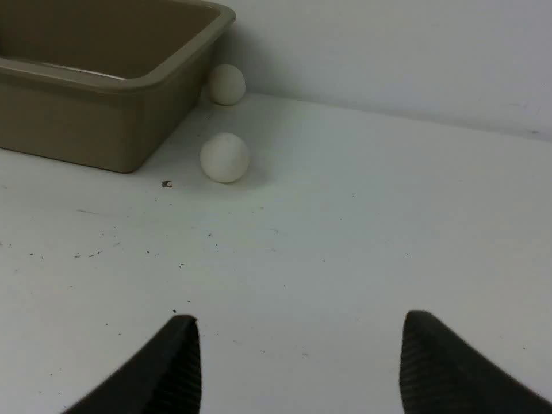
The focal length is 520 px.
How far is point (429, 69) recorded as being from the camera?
21.61 inches

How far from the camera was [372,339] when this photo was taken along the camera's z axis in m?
0.312

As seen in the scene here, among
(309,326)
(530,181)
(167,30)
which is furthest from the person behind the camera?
(167,30)

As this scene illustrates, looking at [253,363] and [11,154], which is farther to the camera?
[11,154]

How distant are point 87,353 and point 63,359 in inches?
0.48

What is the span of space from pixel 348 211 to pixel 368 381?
6.30 inches

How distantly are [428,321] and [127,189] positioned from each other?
0.343 m

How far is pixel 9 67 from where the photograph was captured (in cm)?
36.2

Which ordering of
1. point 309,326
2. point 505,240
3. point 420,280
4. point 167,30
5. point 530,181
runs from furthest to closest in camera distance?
point 167,30
point 530,181
point 505,240
point 420,280
point 309,326

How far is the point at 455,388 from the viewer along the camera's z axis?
85mm

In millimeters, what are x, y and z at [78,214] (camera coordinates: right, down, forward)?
(-143, 5, 382)

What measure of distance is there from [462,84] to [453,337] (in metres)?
0.505

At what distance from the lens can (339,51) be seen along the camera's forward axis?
0.555m

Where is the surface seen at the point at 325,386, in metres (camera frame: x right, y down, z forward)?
(0.027, 0.098, 0.282)

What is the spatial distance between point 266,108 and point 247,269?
25.2 cm

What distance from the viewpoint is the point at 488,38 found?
1.708 feet

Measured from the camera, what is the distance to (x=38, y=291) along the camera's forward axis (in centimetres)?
31.8

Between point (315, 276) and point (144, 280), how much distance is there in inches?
4.44

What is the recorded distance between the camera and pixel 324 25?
0.542m

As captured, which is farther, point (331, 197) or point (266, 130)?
point (266, 130)

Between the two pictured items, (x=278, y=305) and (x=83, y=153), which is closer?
(x=278, y=305)

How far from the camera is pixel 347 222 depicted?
0.406 meters

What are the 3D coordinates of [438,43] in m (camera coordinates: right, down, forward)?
(0.165, -0.166, 0.532)
